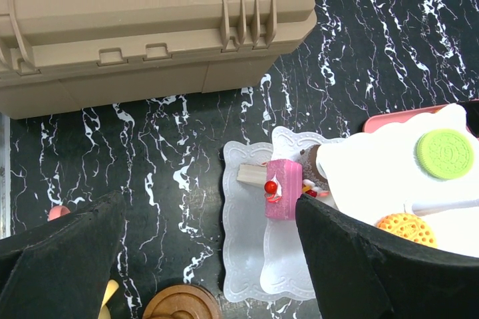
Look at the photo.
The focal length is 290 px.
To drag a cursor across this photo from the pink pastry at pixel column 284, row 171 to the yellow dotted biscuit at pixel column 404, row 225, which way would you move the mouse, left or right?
right
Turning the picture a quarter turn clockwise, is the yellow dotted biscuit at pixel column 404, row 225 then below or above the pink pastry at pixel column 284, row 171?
below
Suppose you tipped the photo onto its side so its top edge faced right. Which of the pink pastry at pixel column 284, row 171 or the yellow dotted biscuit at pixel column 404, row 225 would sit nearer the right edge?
the pink pastry
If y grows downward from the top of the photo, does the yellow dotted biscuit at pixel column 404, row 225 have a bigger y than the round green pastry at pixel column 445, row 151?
yes
